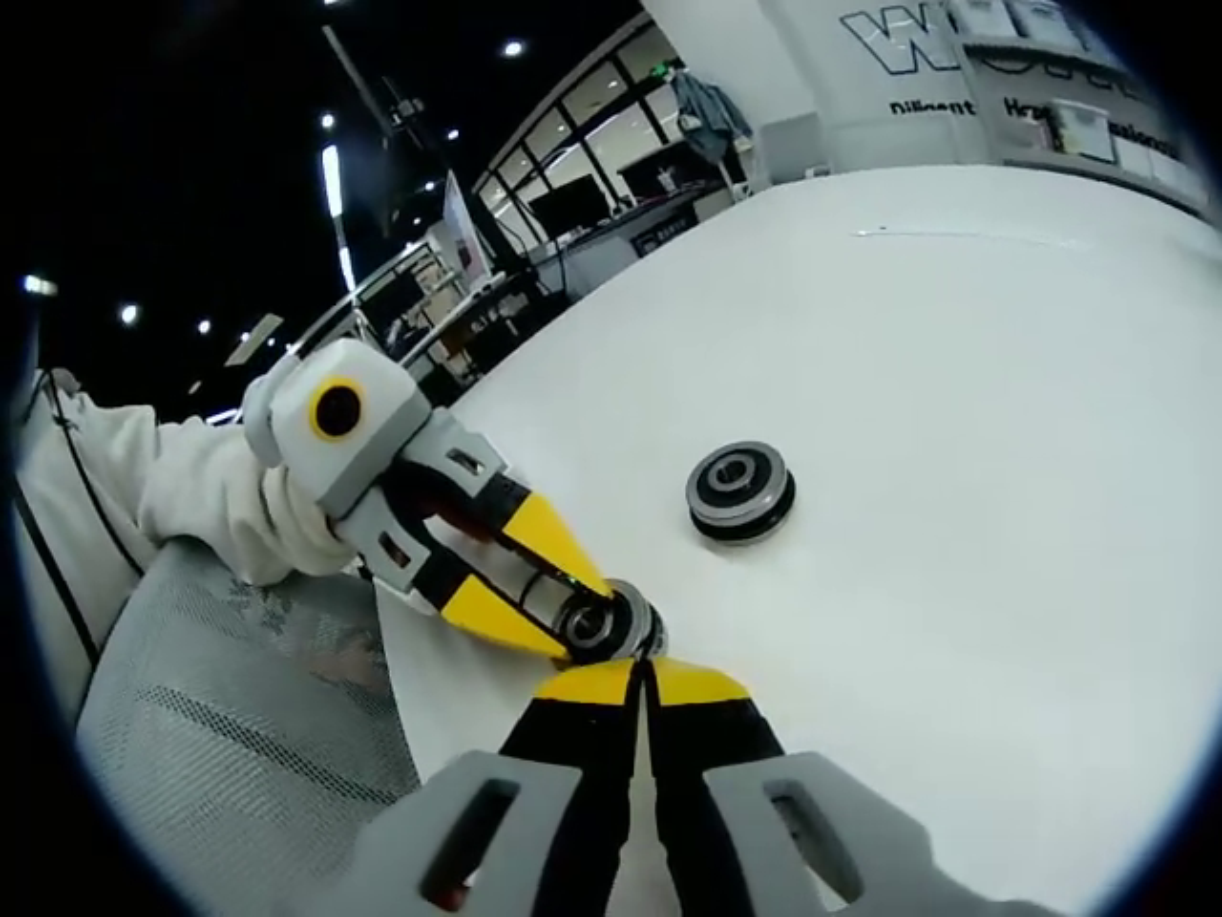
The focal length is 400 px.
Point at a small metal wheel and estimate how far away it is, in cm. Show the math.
Location: (745, 488)
Edge pixels: (691, 519), (787, 471)
Span in the image = sqrt((787 - 691)^2 + (519 - 471)^2) = 107 px
Physical span: about 4.1 cm
Distance from the camera = focal length * physical span / span in the image = 400 * 4.1 / 107 = 15.3 cm
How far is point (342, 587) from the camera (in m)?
0.27
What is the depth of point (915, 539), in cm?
11.2
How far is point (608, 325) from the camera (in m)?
0.46
